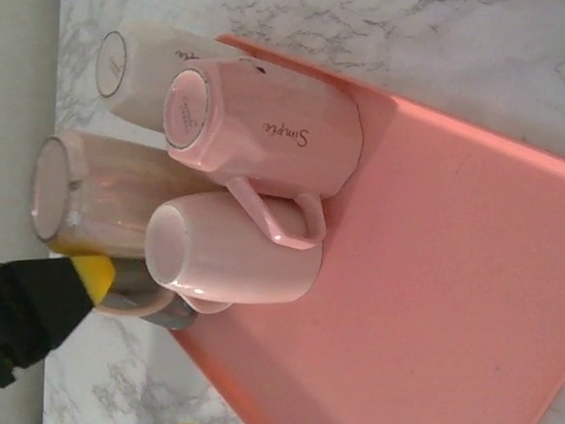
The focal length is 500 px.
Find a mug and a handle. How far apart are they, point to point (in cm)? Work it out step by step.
Mug: pixel (271, 130), depth ≈ 28.2 cm
Handle: pixel (240, 186), depth ≈ 29.6 cm
Difference across the image ≈ 3.6 cm
Depth difference = 29.6 - 28.2 = 1.4 cm
Total distance = √(difference across the image² + depth difference²) = √(3.6² + 1.4²) = 3.9 cm
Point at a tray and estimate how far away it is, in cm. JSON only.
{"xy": [481, 256], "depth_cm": 27.5}
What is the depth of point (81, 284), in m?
0.323
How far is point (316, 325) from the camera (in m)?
0.358
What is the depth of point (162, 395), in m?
0.500
